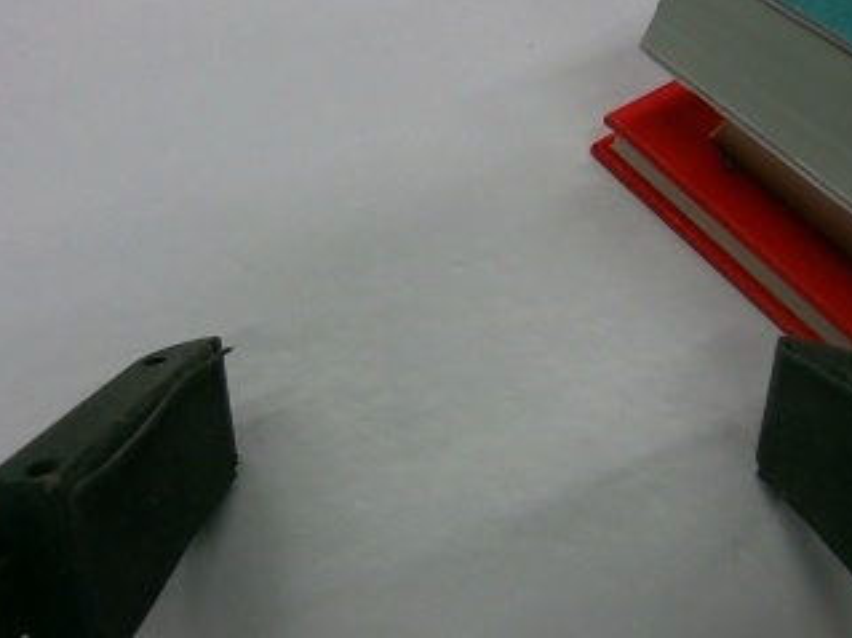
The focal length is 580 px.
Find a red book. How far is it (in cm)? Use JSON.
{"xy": [810, 289], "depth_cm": 10.3}
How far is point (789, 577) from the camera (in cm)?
9.1
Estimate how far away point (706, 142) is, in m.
0.12
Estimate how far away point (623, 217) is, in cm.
12.4
